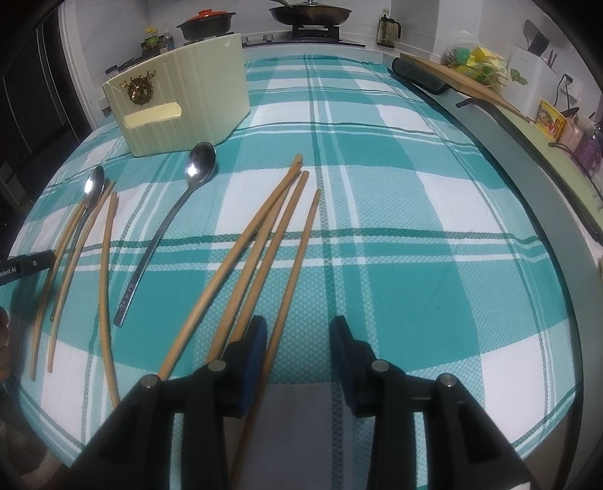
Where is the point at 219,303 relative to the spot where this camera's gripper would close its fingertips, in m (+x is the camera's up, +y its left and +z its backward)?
(0.011, 0.048, -0.003)

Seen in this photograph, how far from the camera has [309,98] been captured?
0.968 feet

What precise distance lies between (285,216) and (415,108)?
34.1 cm

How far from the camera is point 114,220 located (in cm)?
17.3

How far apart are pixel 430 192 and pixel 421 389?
6.97 inches

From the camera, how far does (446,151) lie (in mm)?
222

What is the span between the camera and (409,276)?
0.454ft

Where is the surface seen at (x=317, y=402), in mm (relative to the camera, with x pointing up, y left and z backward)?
(-72, -10, -102)

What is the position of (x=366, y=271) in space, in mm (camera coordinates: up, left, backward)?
(-7, -44, -141)

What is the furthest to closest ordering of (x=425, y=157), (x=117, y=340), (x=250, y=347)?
(x=425, y=157) > (x=117, y=340) > (x=250, y=347)

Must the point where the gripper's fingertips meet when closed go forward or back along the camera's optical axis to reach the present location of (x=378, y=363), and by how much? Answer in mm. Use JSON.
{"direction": "back", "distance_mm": 54}

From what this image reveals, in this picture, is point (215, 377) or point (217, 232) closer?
point (215, 377)

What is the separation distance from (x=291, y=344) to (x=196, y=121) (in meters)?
0.229

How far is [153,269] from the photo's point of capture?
0.478ft

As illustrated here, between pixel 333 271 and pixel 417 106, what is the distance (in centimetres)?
38.5

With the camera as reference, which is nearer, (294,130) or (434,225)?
(434,225)

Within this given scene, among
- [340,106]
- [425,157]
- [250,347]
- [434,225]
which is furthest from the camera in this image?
[340,106]

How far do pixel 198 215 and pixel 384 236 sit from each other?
142mm

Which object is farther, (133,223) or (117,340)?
(133,223)

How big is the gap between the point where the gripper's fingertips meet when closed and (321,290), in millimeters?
24

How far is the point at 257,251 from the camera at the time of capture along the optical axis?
0.149 metres

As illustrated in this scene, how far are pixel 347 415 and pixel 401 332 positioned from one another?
0.183ft

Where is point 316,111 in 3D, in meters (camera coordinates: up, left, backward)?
(0.204, -0.025, -0.268)

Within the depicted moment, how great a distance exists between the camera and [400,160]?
0.204m

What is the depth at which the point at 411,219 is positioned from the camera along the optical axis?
16.3 cm

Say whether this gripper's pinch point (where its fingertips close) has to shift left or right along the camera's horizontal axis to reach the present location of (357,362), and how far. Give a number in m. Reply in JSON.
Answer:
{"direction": "right", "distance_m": 0.021}

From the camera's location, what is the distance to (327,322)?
12.5 cm
